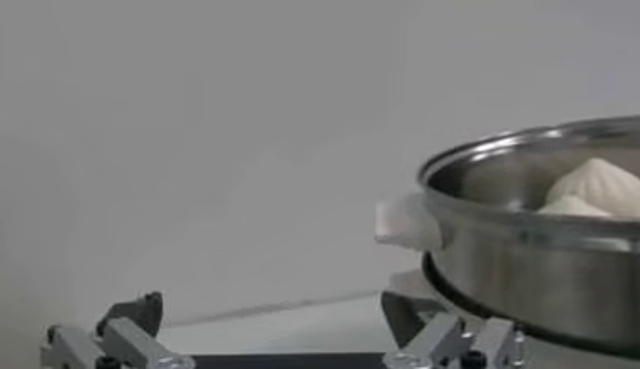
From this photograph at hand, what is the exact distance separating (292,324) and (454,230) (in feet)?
1.210

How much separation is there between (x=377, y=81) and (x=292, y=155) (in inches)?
5.41

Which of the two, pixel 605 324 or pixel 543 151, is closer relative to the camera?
pixel 605 324

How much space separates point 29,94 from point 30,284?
0.817 feet

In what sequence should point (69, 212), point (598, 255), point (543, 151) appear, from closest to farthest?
point (598, 255), point (543, 151), point (69, 212)

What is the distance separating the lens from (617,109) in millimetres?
740

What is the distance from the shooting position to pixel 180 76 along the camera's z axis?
2.159 feet

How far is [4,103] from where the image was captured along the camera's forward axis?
63.5cm

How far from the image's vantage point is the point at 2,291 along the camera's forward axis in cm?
68.3

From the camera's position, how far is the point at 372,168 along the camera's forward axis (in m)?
0.712

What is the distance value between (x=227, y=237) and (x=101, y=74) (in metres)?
0.257

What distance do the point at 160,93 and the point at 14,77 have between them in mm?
181

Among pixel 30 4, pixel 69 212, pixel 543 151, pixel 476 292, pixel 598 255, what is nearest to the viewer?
pixel 598 255

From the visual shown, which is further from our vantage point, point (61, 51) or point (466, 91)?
point (466, 91)

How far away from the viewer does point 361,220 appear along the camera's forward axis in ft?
2.374

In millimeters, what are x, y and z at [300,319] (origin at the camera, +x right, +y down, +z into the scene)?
(-26, 168, 696)

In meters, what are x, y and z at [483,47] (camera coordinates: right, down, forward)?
(0.194, -0.165, 0.700)

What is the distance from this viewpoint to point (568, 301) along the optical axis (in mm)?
309

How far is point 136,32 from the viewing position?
64.0 cm

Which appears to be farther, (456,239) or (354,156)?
(354,156)

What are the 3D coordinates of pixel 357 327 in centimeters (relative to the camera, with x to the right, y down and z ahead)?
(4.1, 16.6, 65.7)

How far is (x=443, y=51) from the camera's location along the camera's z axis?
0.694 metres

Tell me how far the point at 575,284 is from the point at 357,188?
42.2cm
